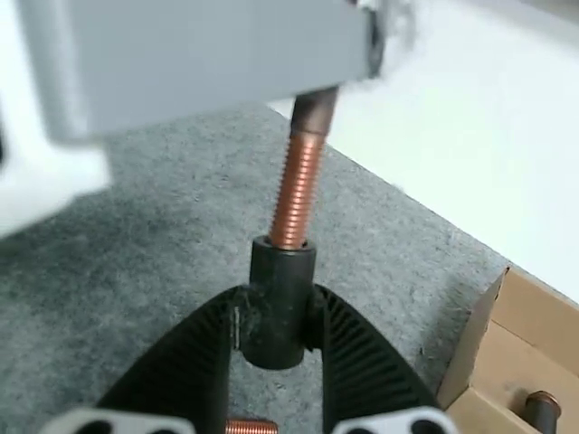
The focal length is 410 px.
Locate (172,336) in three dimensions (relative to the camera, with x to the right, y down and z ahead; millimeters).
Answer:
(-30, 28, 96)

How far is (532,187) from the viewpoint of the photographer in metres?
0.411

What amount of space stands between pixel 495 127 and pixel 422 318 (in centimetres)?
22.0

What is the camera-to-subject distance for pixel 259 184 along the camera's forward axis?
15.67 inches

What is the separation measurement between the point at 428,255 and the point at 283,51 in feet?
1.177

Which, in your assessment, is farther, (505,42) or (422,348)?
(505,42)

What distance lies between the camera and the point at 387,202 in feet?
1.495

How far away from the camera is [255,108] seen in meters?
0.549

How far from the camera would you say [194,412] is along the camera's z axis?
0.247ft

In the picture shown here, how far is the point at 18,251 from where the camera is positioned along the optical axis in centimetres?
24.7

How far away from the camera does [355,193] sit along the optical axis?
44.9 centimetres

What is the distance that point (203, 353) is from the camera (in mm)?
92

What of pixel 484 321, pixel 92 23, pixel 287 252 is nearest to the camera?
pixel 92 23

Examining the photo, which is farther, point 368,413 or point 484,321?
point 484,321

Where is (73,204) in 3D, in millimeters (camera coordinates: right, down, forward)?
(-162, -9, 294)

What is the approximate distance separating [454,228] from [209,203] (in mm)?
275

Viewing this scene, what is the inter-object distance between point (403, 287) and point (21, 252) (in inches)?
10.83

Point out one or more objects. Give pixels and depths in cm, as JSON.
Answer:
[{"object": "black sleeve", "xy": [276, 303], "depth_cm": 11.2}]
